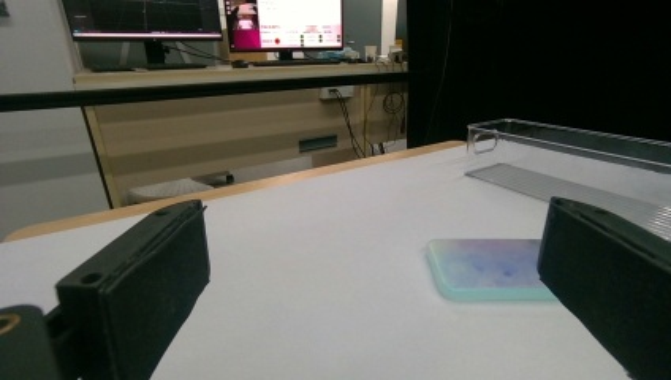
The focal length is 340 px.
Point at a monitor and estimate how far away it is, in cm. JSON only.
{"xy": [282, 27], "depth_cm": 178.2}
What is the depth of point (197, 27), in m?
1.636
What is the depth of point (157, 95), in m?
1.016
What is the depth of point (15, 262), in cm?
31.3
